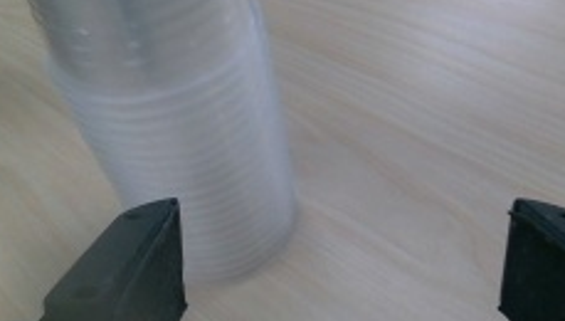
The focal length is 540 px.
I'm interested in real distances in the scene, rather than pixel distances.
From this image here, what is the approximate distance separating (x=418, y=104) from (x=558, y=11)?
12.0cm

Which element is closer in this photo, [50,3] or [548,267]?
[548,267]

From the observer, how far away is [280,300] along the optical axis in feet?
0.691

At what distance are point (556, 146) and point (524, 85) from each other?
4.7 cm

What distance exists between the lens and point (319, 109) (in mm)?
290

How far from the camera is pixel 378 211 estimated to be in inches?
9.26

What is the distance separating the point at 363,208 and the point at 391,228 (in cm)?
1.6

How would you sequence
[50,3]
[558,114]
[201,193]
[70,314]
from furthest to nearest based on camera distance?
[558,114], [201,193], [50,3], [70,314]

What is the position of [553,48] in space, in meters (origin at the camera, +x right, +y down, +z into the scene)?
(0.151, -0.062, 0.298)

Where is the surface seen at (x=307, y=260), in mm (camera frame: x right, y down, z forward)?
(11, 42, 222)

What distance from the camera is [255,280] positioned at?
0.219 m

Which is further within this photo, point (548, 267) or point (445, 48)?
point (445, 48)

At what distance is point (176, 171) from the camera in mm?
192

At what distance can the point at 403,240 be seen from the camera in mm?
222

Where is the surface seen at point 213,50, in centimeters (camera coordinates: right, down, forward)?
(-2.2, -3.5, 17.6)

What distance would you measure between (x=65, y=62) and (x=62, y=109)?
0.531 ft

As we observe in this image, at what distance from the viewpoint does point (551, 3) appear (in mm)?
328

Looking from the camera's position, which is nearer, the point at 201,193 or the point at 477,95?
the point at 201,193

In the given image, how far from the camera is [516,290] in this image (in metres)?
0.098

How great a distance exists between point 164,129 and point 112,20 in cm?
3.8

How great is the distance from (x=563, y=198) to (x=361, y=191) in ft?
0.284

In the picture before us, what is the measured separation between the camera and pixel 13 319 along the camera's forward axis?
22.3cm

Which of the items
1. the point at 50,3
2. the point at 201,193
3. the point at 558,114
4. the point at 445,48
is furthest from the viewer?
the point at 445,48
